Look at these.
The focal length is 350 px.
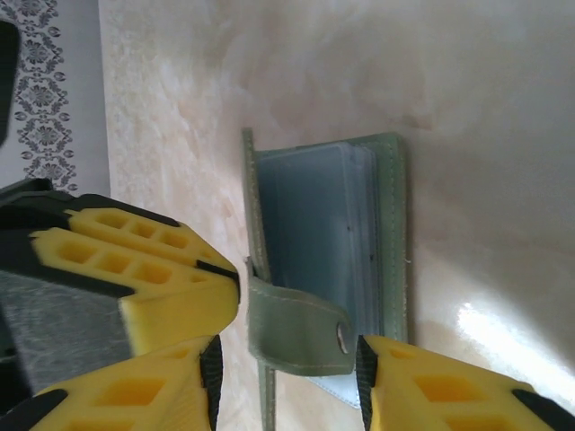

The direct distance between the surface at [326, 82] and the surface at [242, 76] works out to 7 cm.
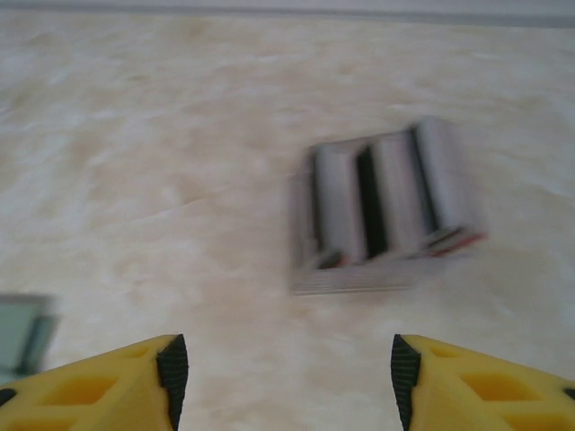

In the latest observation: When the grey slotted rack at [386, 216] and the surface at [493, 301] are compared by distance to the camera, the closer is the grey slotted rack at [386, 216].
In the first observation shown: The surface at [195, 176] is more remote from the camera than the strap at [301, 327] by 15 cm.
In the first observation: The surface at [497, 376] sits 7 cm from the camera.
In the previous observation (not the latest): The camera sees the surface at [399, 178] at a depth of 12 cm.
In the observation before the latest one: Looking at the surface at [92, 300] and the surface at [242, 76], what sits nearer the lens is the surface at [92, 300].
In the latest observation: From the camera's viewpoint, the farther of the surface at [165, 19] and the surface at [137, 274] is the surface at [165, 19].
